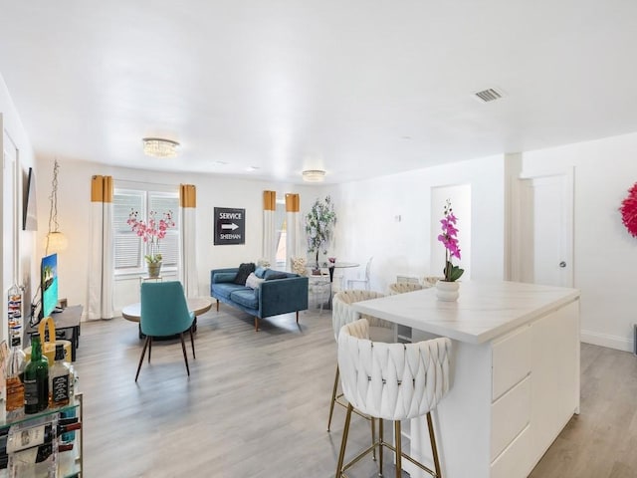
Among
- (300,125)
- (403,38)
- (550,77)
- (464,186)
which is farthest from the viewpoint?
(464,186)

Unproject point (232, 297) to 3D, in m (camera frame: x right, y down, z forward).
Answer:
(-1.41, 0.95, 5.28)

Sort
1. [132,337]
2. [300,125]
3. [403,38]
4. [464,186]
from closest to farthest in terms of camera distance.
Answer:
[403,38], [300,125], [132,337], [464,186]

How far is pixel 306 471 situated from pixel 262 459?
1.00ft

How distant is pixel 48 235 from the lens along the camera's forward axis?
4.56 metres

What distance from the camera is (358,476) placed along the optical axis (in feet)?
6.23

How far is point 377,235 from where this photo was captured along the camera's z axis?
21.8ft

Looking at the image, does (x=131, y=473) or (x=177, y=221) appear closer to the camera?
(x=131, y=473)

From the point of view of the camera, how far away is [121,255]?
5598mm

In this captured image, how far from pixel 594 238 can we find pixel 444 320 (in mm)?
3652

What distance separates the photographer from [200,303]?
4445 millimetres

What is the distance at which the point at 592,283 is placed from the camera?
158 inches

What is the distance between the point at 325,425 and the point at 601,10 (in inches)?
118

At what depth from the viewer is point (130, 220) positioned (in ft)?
15.6

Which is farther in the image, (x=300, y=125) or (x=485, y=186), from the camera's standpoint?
(x=485, y=186)

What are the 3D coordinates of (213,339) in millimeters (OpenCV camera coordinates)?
(-1409, 1342, 4328)

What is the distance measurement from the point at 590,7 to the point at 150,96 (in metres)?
2.88

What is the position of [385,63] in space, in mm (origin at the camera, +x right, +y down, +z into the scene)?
(443, -1159, 2129)

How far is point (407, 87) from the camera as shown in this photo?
2.48 m

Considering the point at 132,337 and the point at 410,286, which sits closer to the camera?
the point at 410,286

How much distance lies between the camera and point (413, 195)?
19.3 feet

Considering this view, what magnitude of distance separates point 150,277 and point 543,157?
5.61 meters

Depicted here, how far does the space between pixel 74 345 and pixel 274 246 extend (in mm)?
4093
